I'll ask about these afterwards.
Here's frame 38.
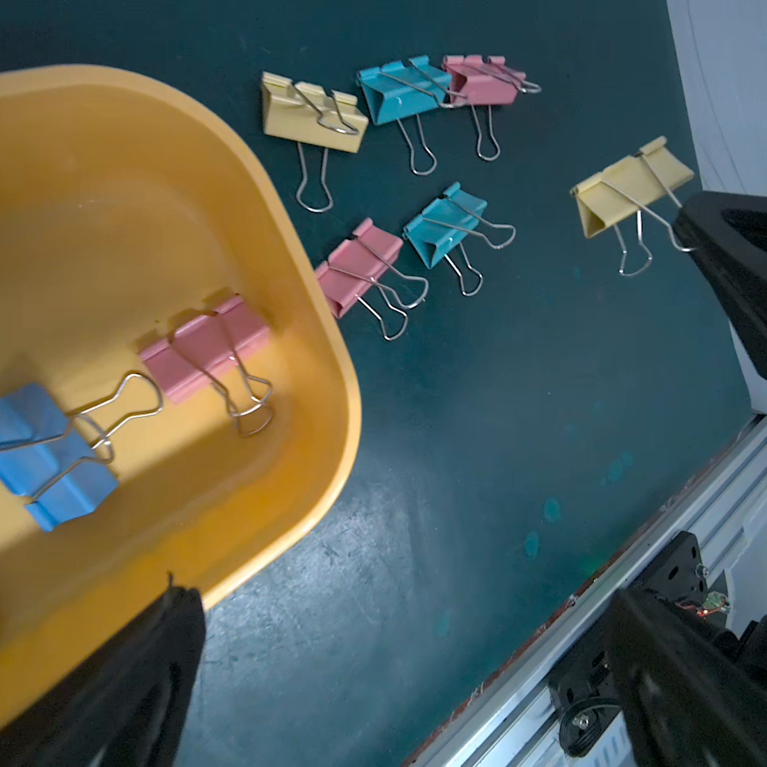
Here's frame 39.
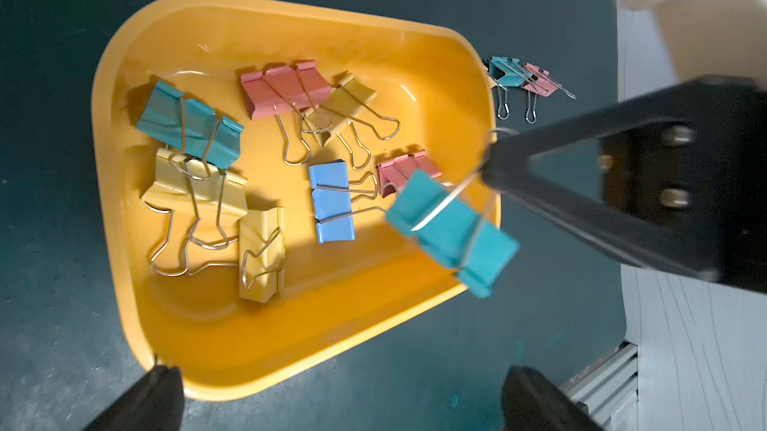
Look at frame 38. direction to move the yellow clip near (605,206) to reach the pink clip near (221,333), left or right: left
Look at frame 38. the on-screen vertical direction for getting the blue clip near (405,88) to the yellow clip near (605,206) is down
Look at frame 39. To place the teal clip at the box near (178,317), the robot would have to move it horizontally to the left in the image.
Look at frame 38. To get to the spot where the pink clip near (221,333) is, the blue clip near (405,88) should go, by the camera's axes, 8.2 cm to the left, 13.1 cm down and 4.7 cm back.
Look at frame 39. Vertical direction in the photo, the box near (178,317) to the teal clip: up.
